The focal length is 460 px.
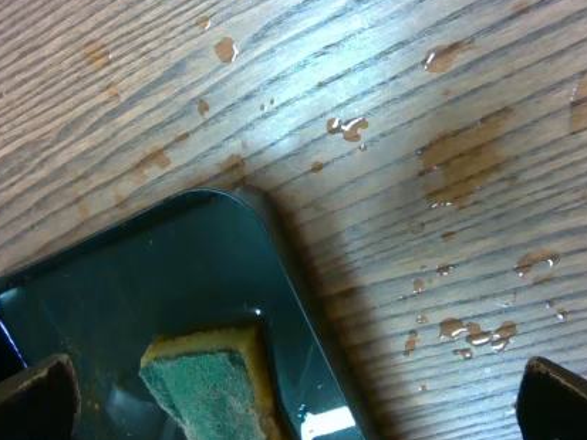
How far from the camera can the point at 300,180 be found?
0.202m

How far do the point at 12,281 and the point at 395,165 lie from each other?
0.199 m

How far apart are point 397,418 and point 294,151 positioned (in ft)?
0.451

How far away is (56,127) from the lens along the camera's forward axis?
21.9 cm

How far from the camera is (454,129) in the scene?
0.601ft

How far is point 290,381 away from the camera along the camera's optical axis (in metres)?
0.226

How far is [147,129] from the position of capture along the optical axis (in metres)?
0.210

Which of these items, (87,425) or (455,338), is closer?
(455,338)

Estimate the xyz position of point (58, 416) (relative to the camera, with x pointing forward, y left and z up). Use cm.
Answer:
(9.0, 4.6, -3.8)

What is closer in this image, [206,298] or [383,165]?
[383,165]

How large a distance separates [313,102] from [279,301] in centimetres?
9.1

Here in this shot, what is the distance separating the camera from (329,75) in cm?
18.8

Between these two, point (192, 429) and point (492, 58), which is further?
point (192, 429)

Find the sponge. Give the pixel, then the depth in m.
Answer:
[208, 399], 0.206 m

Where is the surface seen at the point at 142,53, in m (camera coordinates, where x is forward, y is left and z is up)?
(0.201, 0.066, 0.073)

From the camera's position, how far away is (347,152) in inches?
7.65

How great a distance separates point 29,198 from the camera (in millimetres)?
233
